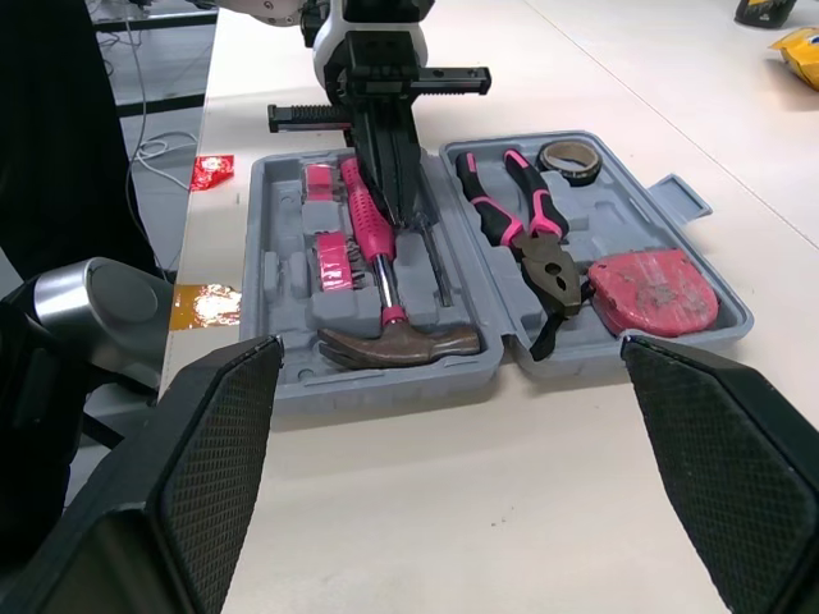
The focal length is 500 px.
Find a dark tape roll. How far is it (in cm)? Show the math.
Position in the image: (572, 159)
Edge pixels: (544, 147), (598, 174)
Size in the image = √((598 − 544)² + (174 − 147)²) = 60 px
Real size ≈ 4.2 cm
Depth = focal length × real size ÷ size in the image = 500 × 4.2 ÷ 60 = 35.0 cm
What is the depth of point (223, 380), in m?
0.074
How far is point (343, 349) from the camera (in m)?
0.224
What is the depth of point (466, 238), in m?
0.282
